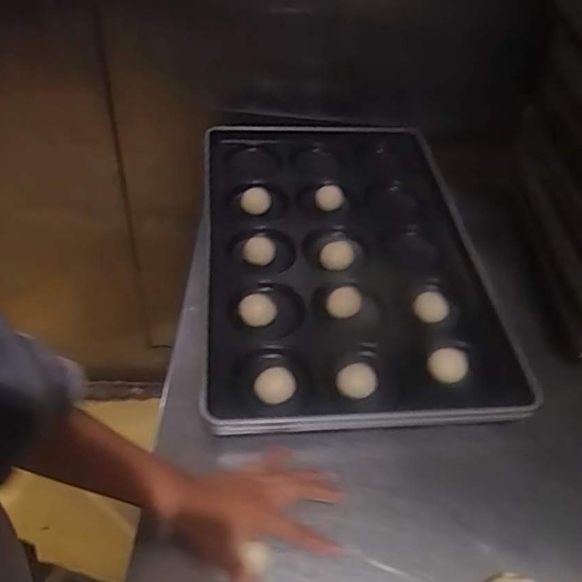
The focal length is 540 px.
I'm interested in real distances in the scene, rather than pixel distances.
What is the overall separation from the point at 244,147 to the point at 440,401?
1.821 feet

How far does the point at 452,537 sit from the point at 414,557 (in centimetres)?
5.0

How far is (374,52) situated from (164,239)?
635 millimetres

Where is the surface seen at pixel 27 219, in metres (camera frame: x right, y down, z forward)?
(-0.499, -0.136, 1.016)

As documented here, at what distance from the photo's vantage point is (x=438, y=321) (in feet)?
2.435

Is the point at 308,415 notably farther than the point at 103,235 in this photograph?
No

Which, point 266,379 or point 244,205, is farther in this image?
point 244,205

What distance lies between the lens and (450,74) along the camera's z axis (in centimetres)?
116.9

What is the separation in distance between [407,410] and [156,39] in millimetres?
705

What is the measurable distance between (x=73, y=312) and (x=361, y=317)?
638 mm

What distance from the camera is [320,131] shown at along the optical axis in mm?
1007

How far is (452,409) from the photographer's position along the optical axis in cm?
61.7

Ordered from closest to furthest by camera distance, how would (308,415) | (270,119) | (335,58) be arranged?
(308,415)
(270,119)
(335,58)

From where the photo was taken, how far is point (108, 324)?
110.0cm

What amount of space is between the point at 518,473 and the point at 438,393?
0.421ft

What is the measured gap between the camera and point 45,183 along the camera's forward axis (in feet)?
3.276

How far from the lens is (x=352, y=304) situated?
0.753 metres

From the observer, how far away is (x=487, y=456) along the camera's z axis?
25.39 inches

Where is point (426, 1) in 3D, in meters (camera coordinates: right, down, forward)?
(0.239, -0.512, 0.956)

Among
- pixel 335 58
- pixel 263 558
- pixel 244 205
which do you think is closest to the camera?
pixel 263 558

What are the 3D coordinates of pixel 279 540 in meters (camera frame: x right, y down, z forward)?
(-0.011, 0.245, 0.524)

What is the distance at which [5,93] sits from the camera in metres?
0.938

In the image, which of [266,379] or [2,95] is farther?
[2,95]
